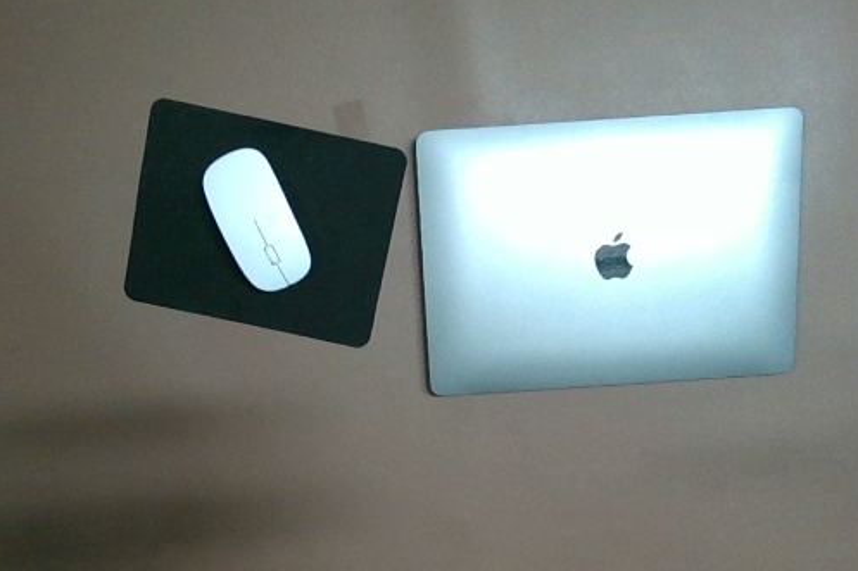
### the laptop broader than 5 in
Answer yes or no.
Yes

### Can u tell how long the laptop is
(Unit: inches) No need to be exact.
12

